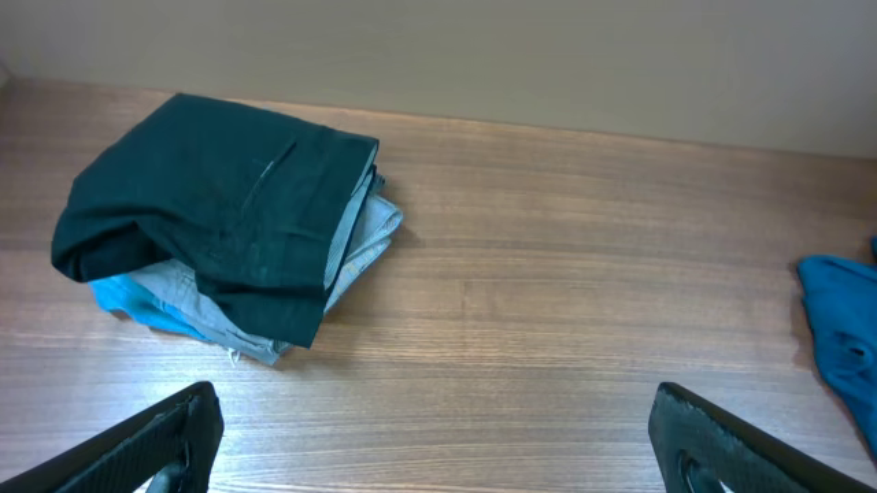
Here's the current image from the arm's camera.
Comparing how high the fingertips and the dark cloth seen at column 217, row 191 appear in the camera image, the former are lower.
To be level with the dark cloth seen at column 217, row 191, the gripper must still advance 0.341 meters.
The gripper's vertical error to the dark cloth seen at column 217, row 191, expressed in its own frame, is 0.068 meters down.
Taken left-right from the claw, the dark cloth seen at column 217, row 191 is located 0.217 meters to the left.
